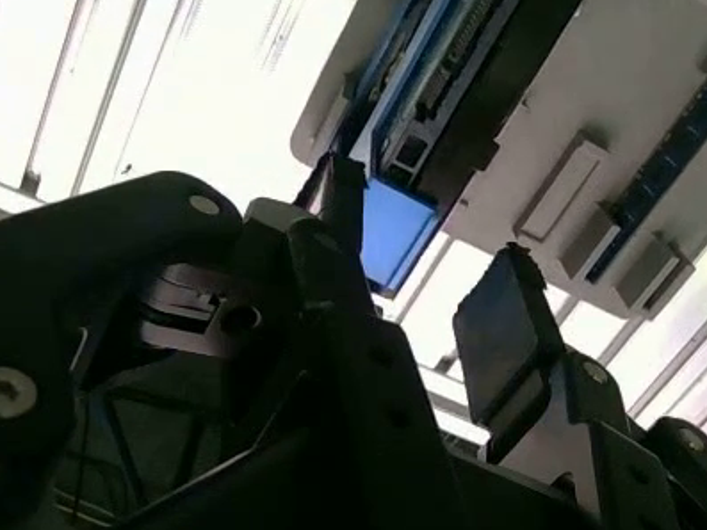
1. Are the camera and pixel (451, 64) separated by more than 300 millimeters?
Nope.
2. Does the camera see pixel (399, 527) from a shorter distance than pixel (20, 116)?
Yep.
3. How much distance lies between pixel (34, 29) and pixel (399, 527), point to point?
324 millimeters.
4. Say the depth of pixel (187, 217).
103 millimeters.
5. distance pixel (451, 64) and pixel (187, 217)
96 millimeters.
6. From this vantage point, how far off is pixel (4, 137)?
347 millimeters.
